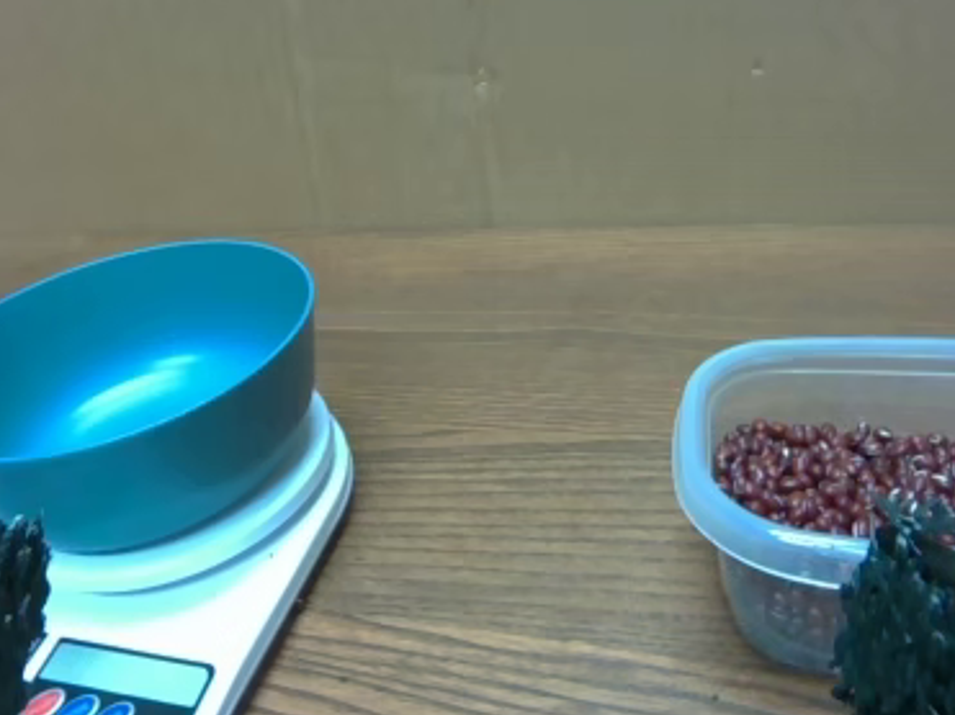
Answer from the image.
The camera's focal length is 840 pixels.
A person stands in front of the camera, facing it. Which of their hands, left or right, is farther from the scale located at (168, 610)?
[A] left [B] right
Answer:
[A] left
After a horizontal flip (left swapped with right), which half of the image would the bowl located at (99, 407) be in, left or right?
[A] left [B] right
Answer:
[B] right
